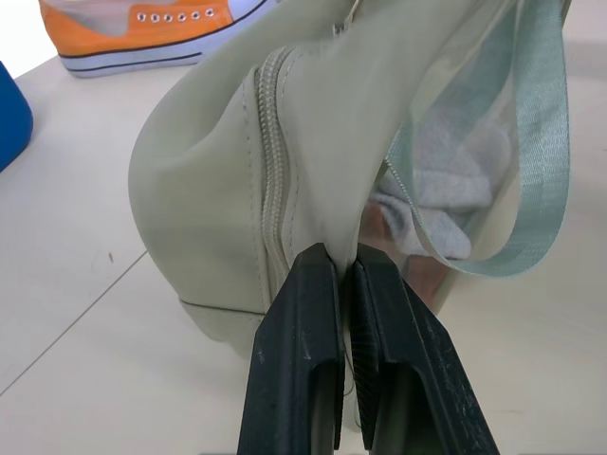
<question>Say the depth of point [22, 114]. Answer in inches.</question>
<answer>I'd estimate 14.3 in.</answer>
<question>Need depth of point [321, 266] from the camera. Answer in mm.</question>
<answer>77 mm, roughly.</answer>
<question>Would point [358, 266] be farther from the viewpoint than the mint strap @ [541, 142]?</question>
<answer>Nope.</answer>
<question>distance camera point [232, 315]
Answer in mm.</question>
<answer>Around 140 mm.</answer>
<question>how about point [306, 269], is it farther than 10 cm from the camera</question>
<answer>Nope.</answer>
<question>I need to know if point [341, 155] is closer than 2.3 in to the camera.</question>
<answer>Nope.</answer>
